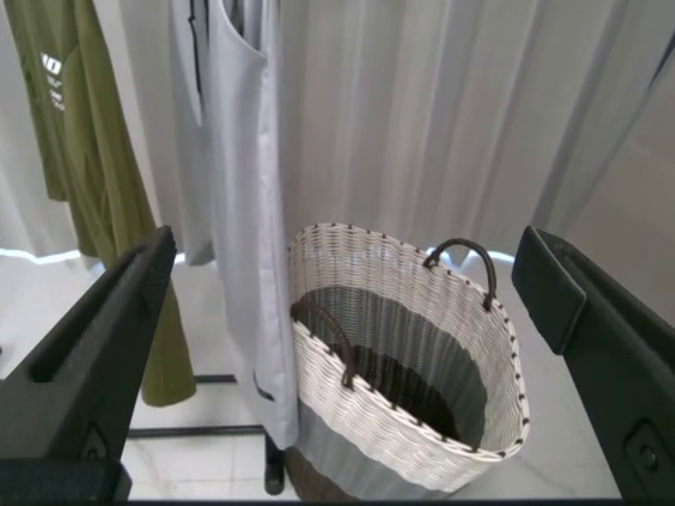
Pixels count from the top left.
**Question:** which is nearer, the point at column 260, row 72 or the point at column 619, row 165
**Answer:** the point at column 260, row 72

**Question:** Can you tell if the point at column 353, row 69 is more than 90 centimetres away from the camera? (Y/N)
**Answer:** Y

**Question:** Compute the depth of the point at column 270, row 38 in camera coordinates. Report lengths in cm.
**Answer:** ~40.4 centimetres

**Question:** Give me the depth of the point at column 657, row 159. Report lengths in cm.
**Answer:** ~117.3 centimetres

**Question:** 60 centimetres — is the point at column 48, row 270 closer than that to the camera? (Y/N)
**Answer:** N

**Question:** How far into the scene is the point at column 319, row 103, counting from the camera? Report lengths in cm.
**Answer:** ~124.5 centimetres

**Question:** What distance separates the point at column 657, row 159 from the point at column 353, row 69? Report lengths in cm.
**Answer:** ~80.2 centimetres

